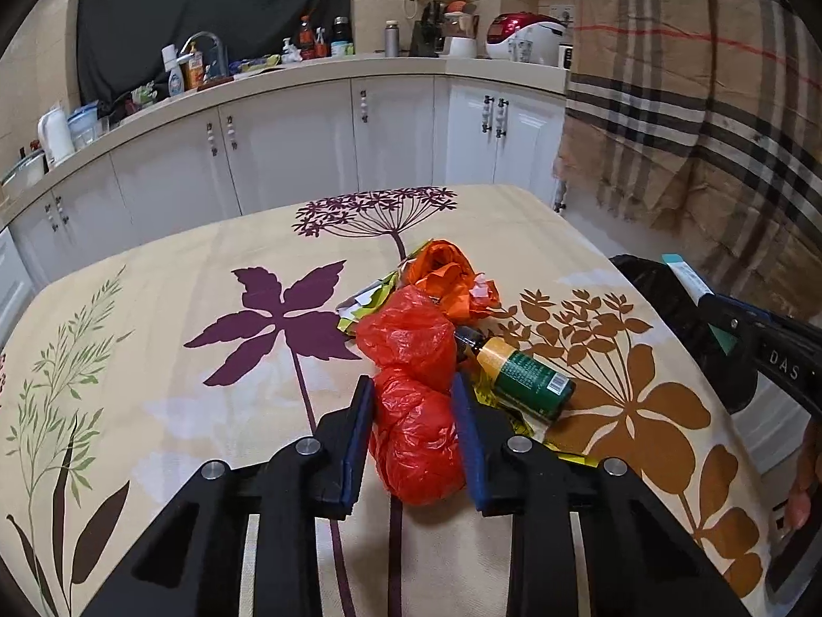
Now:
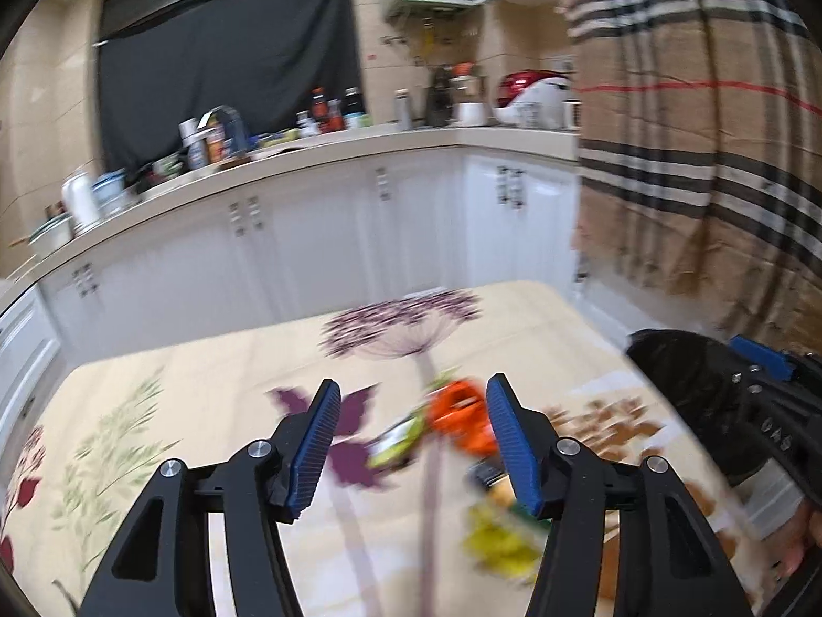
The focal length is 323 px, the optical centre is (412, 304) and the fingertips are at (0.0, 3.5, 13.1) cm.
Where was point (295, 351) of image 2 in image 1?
[263, 234]
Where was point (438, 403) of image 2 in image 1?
[413, 265]
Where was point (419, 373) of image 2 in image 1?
[391, 250]
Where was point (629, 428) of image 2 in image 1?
[618, 321]
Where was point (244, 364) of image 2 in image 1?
[208, 250]
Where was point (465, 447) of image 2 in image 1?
[440, 310]
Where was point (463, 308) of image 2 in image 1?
[441, 199]
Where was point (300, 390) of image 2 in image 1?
[265, 267]
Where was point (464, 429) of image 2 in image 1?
[442, 293]
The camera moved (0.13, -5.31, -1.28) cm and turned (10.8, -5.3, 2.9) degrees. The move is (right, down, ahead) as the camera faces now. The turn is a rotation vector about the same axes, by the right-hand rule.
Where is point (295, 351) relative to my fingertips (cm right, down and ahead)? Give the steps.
Same point in image 1: (263, 234)
Lens distortion: too large to triangulate
Depth by eye ≈ 31.5 cm
Right of the camera ≈ -12.1 cm
Down from the camera ≈ 4.8 cm
From the fingertips = (right, down, depth) − fingertips = (-12.1, 4.8, 31.5) − (0.0, 3.5, 13.1) = (-12.1, 1.3, 18.4) cm
If I closed now, would that point be between the fingertips? no
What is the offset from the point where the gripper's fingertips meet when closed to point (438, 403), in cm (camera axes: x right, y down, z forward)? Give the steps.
Same point in image 1: (413, 265)
Lens distortion: small
With the camera's turn undone = (413, 265) rotated by (-10.8, 5.3, -2.9) degrees = (443, 325)
Parallax in y = 325 − 403 = -78 px
Pixels from centre = 325 − 304 = 21 px
Depth = (focal length × move down − pixels from centre × move ahead) / parallax = (323 × (-5.31) − 21 × (-1.28)) / (-78) = (-1715.13 − (-26.88)) / (-78) = -1688.25 / (-78) = 21.6 cm
Right of the camera ≈ 1.8 cm
Down from the camera ≈ 6.8 cm
From the fingertips = (right, down, depth) − fingertips = (1.8, 6.8, 21.6) − (0.0, 3.5, 13.1) = (1.8, 3.3, 8.5) cm
If I closed now, would that point be between the fingertips? no
